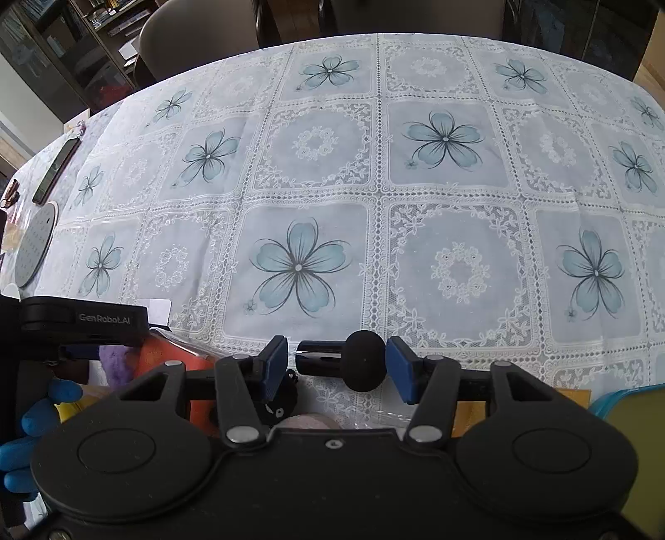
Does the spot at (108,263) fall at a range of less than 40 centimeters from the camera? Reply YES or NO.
YES.
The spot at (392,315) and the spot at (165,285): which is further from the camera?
The spot at (165,285).
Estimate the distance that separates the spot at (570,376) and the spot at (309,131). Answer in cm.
Approx. 32.9 centimeters.
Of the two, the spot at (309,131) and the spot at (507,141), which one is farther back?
The spot at (309,131).
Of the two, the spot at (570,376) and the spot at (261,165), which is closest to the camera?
The spot at (570,376).
